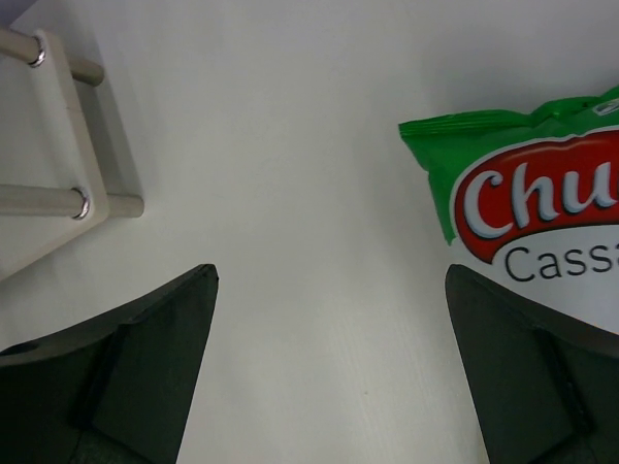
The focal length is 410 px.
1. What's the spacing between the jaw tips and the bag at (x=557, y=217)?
Looks like 13.0 centimetres.
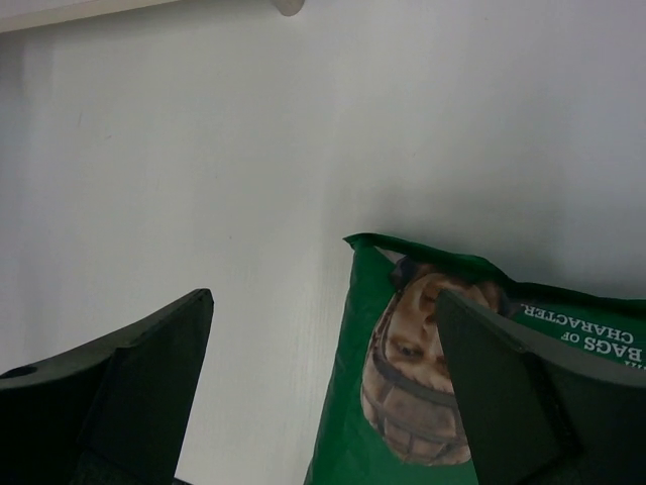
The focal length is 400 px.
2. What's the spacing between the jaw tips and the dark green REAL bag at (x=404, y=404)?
Looks like 10.4 centimetres.
